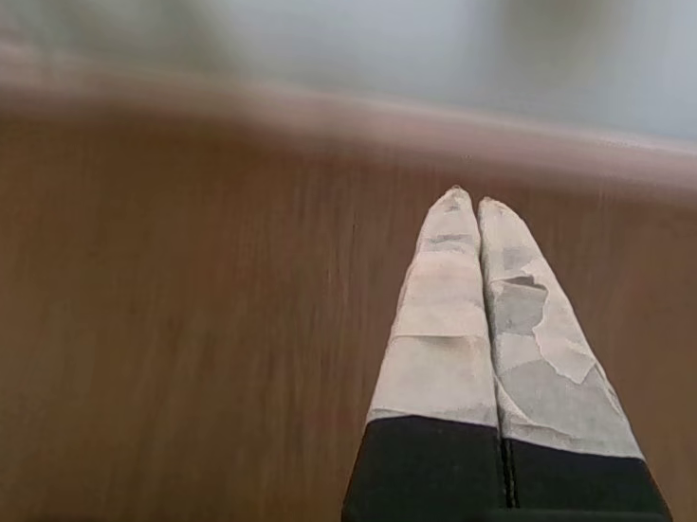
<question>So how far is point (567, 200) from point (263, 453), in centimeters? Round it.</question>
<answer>About 47 centimetres.</answer>
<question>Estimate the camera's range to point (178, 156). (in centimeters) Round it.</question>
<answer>About 80 centimetres.</answer>
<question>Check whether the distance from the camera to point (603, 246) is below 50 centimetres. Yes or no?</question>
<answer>No.</answer>
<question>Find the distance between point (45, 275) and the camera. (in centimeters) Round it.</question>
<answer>About 77 centimetres.</answer>
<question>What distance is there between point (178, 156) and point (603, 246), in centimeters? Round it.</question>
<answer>About 55 centimetres.</answer>
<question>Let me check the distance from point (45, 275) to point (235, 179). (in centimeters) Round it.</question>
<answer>About 25 centimetres.</answer>
